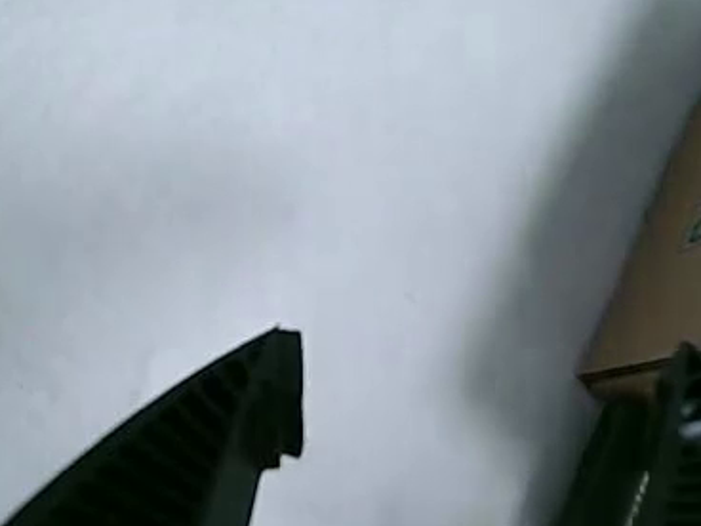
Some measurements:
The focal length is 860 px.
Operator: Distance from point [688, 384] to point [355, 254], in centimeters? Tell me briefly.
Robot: The Euclidean distance from point [355, 254] to point [688, 384] measures 8.4 cm.
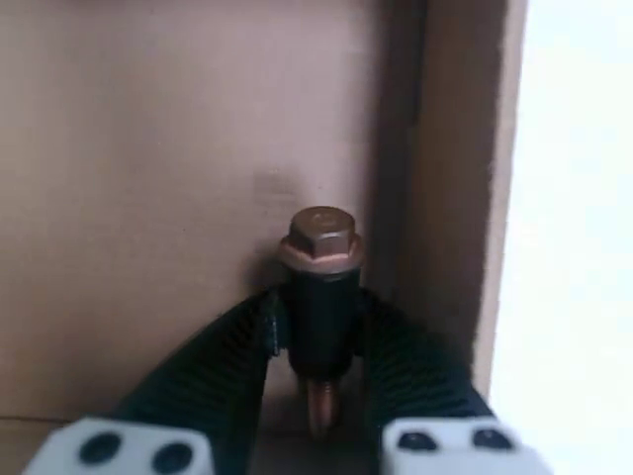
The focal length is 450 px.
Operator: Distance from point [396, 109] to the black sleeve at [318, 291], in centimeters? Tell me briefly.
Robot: The Euclidean distance from the black sleeve at [318, 291] to point [396, 109] measures 6.7 cm.
